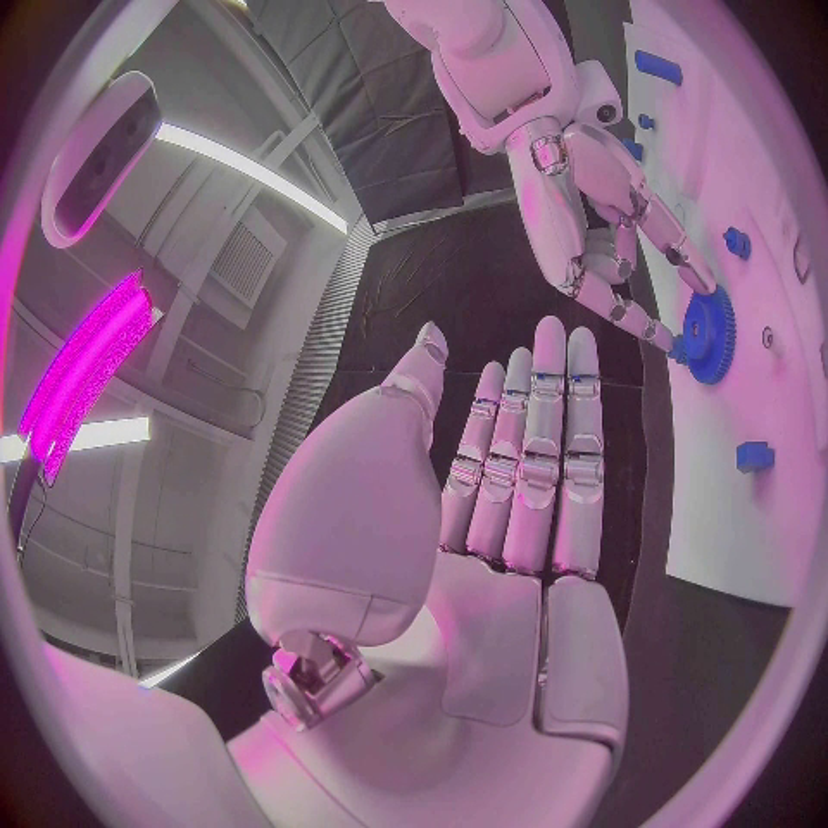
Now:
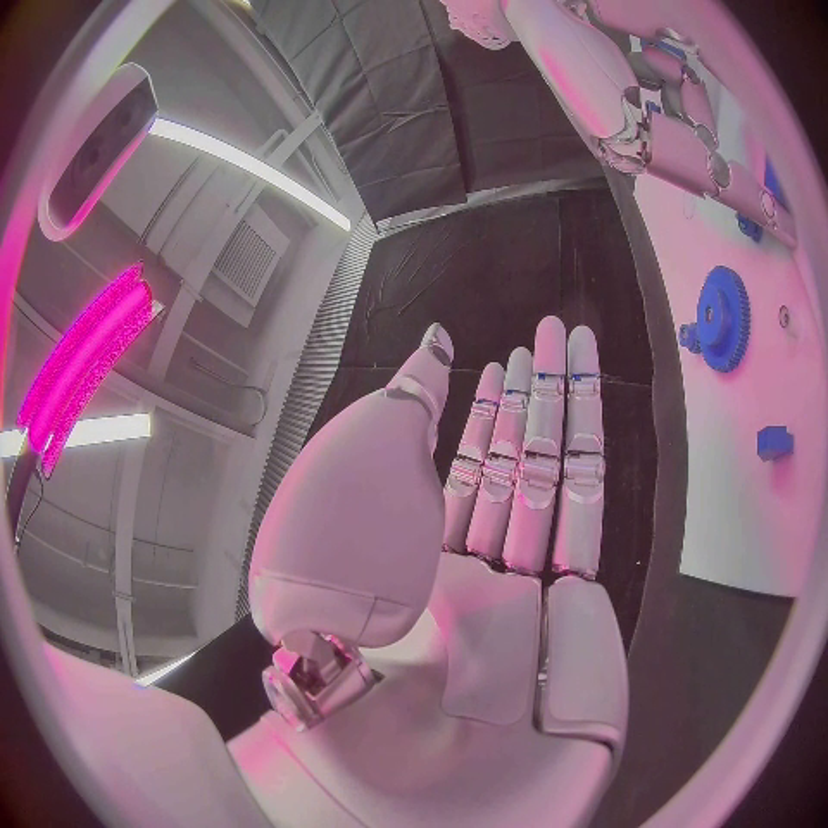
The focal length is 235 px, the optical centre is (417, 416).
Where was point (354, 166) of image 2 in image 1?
[351, 168]
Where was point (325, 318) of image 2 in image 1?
[322, 320]
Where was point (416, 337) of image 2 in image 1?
[412, 337]
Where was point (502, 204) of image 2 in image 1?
[499, 206]
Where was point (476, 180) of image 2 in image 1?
[473, 183]
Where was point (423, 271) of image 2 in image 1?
[420, 274]
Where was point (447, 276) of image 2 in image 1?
[445, 279]
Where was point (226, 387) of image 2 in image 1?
[224, 389]
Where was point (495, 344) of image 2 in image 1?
[494, 345]
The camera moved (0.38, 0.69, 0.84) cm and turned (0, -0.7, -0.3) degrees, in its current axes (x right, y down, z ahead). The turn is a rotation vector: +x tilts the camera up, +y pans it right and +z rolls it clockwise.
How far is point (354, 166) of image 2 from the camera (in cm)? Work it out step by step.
Same point in image 1: (351, 168)
Lens distortion: too large to triangulate
Depth ≈ 105.7 cm
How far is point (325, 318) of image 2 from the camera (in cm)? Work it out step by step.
Same point in image 1: (322, 320)
Lens distortion: too large to triangulate
Depth ≈ 162.8 cm
